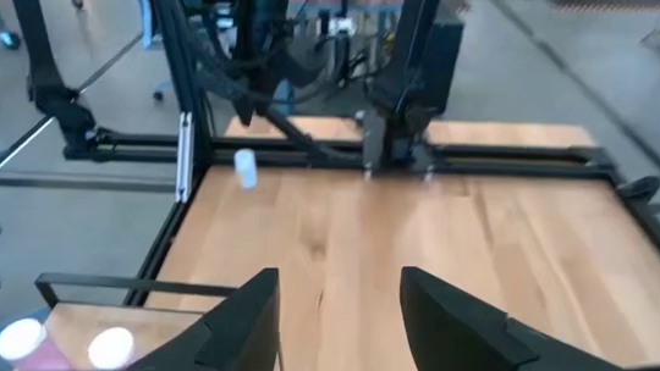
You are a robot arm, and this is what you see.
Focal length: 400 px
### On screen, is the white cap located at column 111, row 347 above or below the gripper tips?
Below

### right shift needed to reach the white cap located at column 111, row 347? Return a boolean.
False

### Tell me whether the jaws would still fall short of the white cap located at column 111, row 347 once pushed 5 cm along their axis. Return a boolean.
True

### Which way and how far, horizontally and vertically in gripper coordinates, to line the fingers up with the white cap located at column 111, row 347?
13.8 cm to the left / 11.3 cm down

